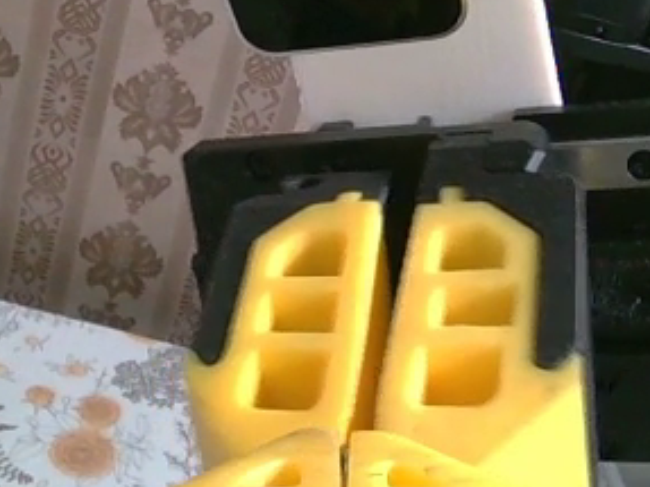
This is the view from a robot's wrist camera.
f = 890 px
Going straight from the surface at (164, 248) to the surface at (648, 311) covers 0.59 metres.
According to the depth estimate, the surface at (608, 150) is 0.16 metres from the camera.
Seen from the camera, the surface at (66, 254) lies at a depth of 0.73 metres.
